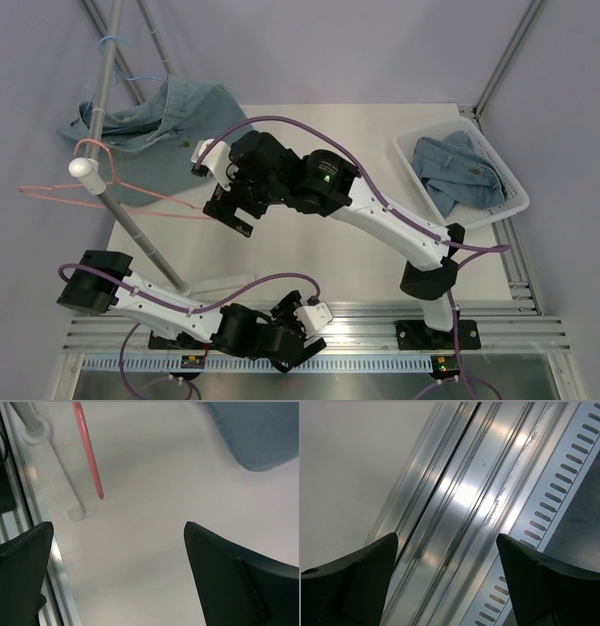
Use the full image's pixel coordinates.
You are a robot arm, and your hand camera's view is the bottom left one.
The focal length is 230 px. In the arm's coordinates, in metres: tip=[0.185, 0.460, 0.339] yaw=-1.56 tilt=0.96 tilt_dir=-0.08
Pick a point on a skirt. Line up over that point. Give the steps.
Skirt: at (249, 403)
Spot straight below the gripper: (99, 518)
Offset right in the picture ≈ 0.269 m
Offset up in the picture ≈ 0.207 m
Picture right, in the arm's axes = (cos(yaw), sin(yaw)) = (cos(-1.56), sin(-1.56)) = (0.011, -1.000)
Picture up, in the arm's axes = (-sin(yaw), cos(yaw)) = (1.000, 0.011)
Move = offset right × picture right + offset up × picture up = 0.269 × (0.011, -1.000) + 0.207 × (1.000, 0.011) = (0.210, -0.267) m
Goal = tip + move = (0.185, 0.460) + (0.210, -0.267) = (0.395, 0.193) m
Distance to move = √(0.210² + (-0.267)²) = 0.340 m
Already lined up (within 0.02 m)? 0.340 ≥ 0.02, so no
